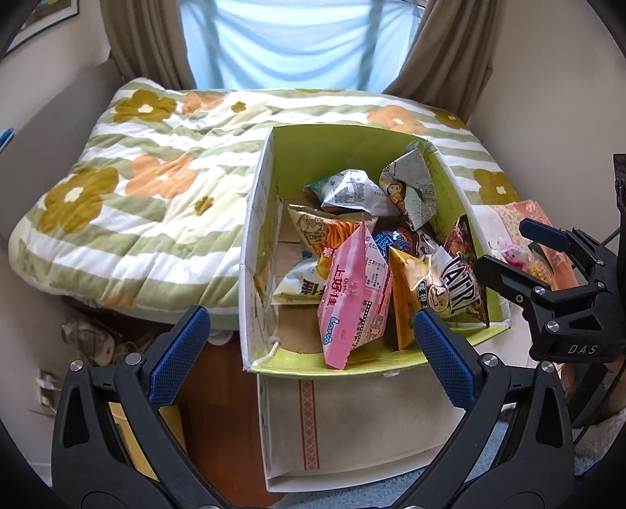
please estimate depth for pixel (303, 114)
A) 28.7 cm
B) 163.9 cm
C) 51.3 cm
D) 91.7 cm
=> D
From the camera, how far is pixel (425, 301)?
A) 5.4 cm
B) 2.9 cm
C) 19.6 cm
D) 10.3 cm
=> C
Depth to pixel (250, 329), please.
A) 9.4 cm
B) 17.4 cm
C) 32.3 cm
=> B
